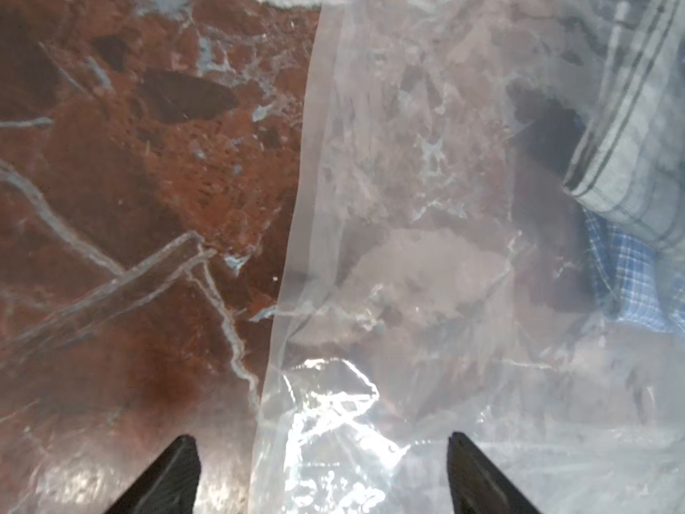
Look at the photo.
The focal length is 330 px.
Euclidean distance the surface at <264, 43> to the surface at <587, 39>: 16.1 centimeters
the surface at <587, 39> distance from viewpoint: 17.0 centimeters
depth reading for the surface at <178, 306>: 10.4 centimeters
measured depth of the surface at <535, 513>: 6.7 centimeters
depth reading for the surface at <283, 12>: 11.2 centimeters
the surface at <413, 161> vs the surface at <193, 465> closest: The surface at <193, 465>
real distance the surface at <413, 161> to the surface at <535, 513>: 10.9 centimeters
